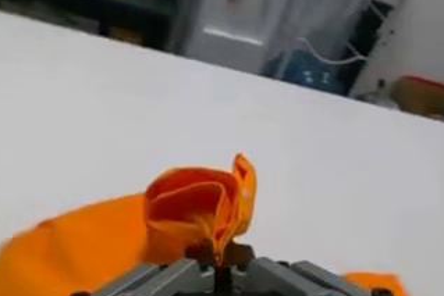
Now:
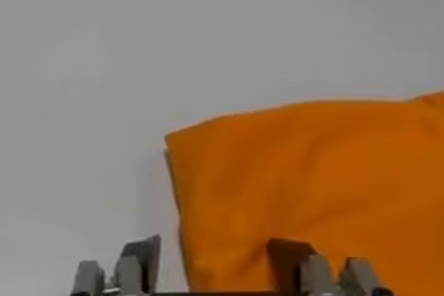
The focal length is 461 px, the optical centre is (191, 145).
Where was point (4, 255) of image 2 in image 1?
out of view
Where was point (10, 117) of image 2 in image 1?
out of view
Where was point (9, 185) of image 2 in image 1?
out of view
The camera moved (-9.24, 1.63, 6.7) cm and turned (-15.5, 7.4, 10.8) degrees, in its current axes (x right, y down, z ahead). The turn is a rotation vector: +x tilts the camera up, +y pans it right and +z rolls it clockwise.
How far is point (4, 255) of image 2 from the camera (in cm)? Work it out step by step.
Same point in image 1: out of view, so can't triangulate
Estimated depth ≈ 21.3 cm
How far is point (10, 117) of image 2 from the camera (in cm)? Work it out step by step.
Same point in image 1: out of view, so can't triangulate
Estimated depth ≈ 26.6 cm
